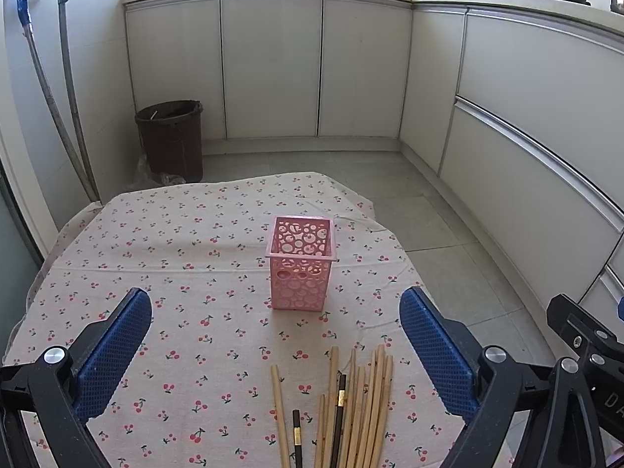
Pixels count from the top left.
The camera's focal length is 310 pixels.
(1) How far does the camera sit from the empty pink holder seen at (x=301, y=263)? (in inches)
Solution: 13.1 inches.
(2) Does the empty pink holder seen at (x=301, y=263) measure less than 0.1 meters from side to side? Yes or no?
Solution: Yes.
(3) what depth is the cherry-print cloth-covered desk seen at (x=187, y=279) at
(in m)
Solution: 0.427 meters.
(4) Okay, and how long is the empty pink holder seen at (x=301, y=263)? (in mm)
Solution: 120 millimeters.
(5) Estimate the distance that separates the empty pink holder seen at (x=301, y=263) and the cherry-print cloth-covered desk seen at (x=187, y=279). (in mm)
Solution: 189 millimeters.
